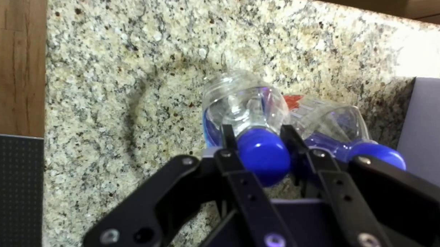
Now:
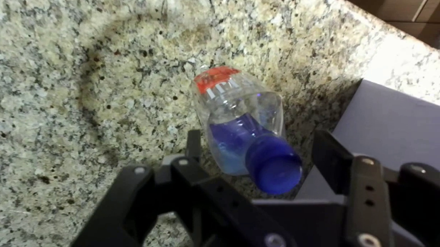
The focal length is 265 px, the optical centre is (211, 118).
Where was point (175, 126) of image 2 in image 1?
hidden
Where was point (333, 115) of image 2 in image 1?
[396, 117]
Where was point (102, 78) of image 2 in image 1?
[182, 129]
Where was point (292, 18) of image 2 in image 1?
[334, 40]
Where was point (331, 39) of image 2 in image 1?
[374, 49]
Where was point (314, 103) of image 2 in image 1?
[375, 109]
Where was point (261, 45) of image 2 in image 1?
[311, 70]
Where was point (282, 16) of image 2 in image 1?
[324, 41]
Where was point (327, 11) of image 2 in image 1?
[364, 26]
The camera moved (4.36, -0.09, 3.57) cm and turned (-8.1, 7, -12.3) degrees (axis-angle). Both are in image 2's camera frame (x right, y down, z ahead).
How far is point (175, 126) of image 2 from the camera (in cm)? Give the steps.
Match in image 1: hidden, so can't triangulate
Estimated depth ≈ 32.0 cm
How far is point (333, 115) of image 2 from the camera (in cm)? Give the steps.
Match in image 1: (396, 117)
Lens distortion: small
Corrected for the turn = (396, 117) rotated by (8.1, -7, 12.3) degrees = (352, 114)
Disparity in x = 352 − 333 = 19 px
Pixels from centre = 352 − 211 = 141 px
Depth = (focal length × move right − pixels from centre × move ahead) ÷ disparity = (265 × 4.36 − 141 × 3.57) ÷ 19 = (1155.4 − 503.37) ÷ 19 = 652.03 ÷ 19 = 34.3 cm
